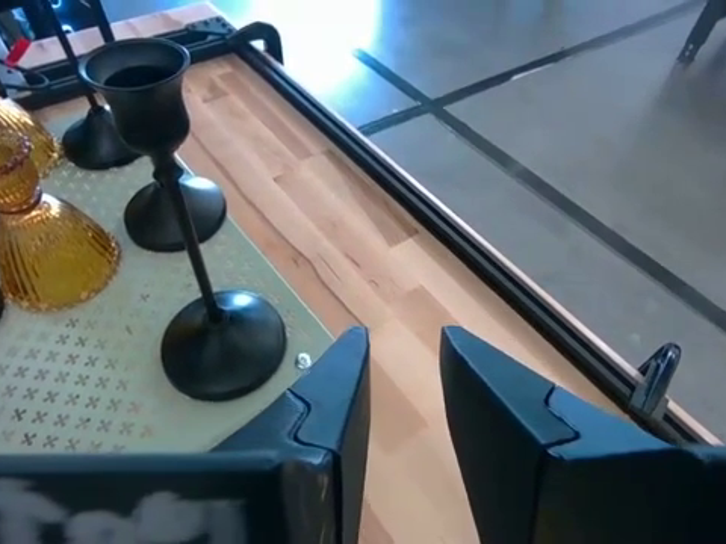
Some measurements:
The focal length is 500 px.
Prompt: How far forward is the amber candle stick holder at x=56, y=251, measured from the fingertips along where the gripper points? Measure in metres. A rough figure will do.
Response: ~0.17 m

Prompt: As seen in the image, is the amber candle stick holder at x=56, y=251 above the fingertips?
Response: yes

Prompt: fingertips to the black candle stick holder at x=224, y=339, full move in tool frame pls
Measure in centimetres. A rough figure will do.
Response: left 9 cm / down 7 cm / forward 13 cm

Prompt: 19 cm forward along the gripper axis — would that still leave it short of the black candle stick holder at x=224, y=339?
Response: no

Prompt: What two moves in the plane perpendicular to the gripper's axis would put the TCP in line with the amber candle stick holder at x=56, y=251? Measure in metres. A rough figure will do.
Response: left 0.19 m / down 0.03 m

